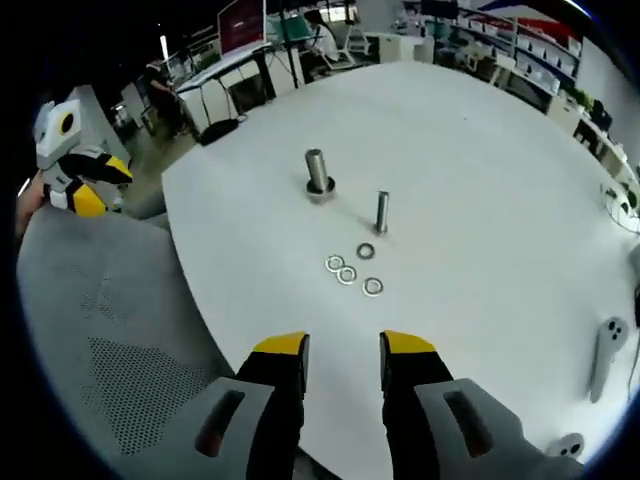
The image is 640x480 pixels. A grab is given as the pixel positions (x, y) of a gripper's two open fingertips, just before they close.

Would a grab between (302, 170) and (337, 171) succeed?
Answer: Yes

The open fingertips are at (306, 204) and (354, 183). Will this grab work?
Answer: No

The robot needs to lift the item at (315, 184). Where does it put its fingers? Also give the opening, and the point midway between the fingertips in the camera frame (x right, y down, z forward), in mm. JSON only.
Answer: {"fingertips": [[296, 184], [340, 166]], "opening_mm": 55, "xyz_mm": [-18, -75, 233]}

